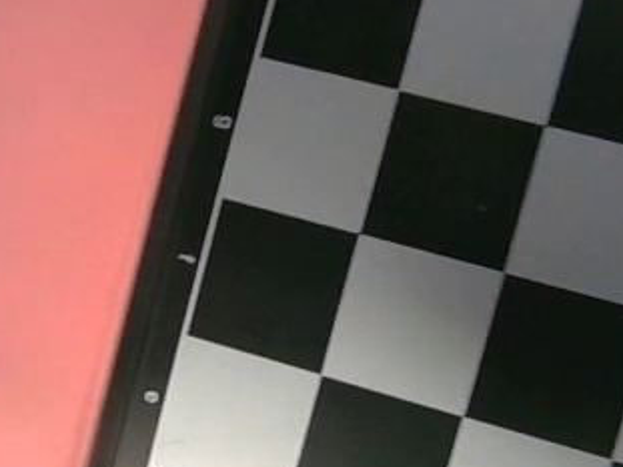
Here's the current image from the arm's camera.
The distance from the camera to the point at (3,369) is twenty centimetres.
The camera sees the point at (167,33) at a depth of nineteen centimetres.
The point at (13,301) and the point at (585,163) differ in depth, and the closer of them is the point at (585,163).
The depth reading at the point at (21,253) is twenty centimetres.
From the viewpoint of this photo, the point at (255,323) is seventeen centimetres away.
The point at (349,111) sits seventeen centimetres from the camera.
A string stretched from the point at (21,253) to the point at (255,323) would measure seven centimetres.
